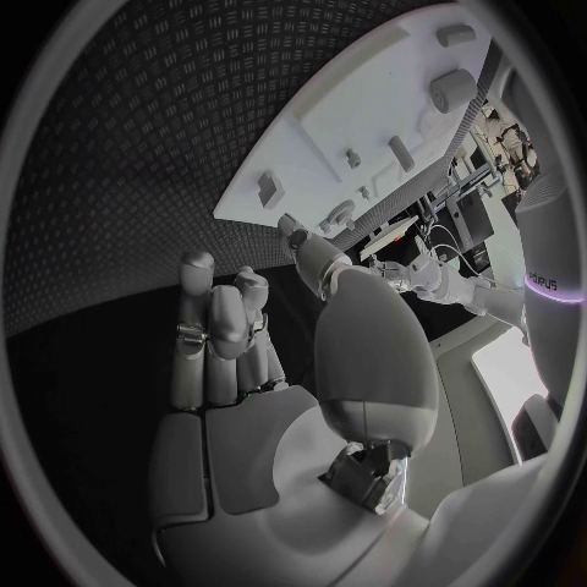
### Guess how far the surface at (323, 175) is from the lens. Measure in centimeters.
roughly 18.3 centimeters

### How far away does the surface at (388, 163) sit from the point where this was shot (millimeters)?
roughly 212 millimeters

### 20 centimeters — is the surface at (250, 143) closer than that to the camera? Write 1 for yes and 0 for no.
1

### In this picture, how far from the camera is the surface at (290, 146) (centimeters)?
roughly 12.6 centimeters

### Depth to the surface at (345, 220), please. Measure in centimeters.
roughly 31.2 centimeters

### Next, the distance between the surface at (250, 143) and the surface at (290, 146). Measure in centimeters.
roughly 3.6 centimeters

